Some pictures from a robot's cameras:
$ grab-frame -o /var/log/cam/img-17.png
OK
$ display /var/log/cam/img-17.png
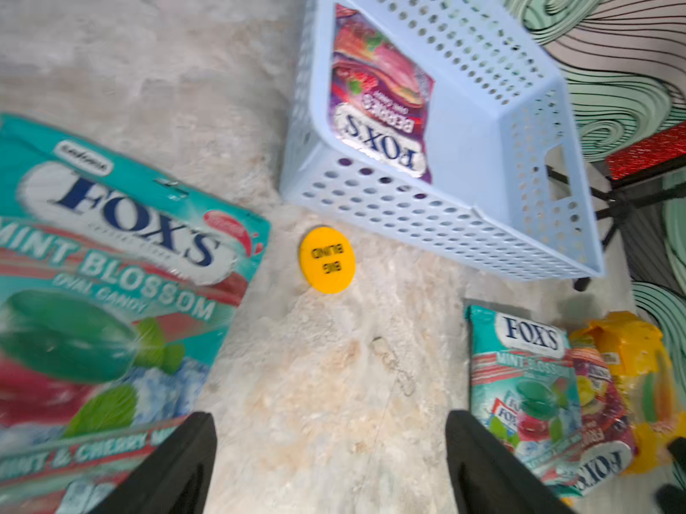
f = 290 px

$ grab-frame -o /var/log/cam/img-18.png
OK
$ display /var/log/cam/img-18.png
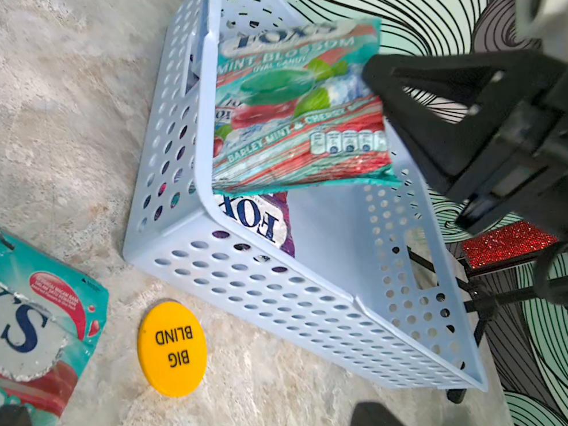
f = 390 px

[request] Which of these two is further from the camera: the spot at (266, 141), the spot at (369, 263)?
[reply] The spot at (369, 263)
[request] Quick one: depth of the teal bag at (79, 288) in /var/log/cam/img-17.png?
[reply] 12.5 cm
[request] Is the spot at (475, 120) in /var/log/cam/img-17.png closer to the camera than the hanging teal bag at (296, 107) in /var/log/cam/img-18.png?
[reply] No
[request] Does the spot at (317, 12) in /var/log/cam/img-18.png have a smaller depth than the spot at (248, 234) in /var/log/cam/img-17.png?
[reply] No
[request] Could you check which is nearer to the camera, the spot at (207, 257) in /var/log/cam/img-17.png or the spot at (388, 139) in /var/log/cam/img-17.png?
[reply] The spot at (207, 257) in /var/log/cam/img-17.png
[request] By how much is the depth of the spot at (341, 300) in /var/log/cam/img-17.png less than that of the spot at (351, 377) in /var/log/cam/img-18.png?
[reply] 15.4 cm
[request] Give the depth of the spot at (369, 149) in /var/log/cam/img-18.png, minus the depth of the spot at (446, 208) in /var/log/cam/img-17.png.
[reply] 3.3 cm
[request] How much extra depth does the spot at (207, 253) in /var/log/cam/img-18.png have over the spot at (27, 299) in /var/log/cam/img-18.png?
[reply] 5.0 cm
